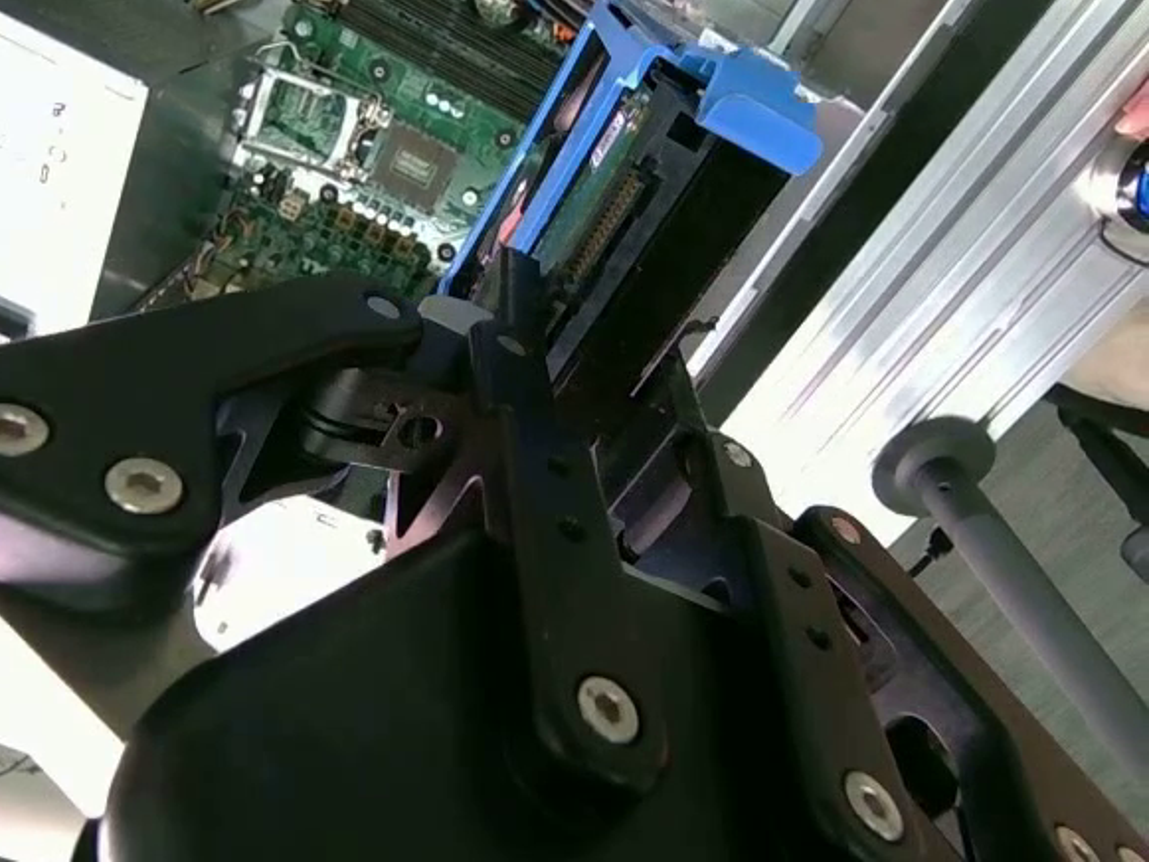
The processor chip at (412, 165) — how wide is it in reality? Give it in mm. Reply in plain English. About 40 mm, judging by the image.
In this picture, how far from the camera is the processor chip at (412, 165)? Give it in mm. Reply in plain English. The processor chip at (412, 165) sits about 433 mm away.
